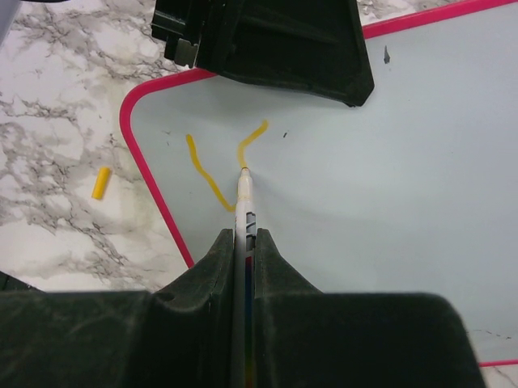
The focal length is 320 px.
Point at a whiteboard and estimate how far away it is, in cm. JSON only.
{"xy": [389, 194], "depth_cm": 18.8}
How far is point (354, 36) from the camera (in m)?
0.135
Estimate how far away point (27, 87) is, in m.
0.466
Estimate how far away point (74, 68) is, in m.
0.456
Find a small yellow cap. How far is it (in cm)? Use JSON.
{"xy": [103, 175], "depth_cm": 40.8}
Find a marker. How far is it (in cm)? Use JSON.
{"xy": [245, 212], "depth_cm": 15.3}
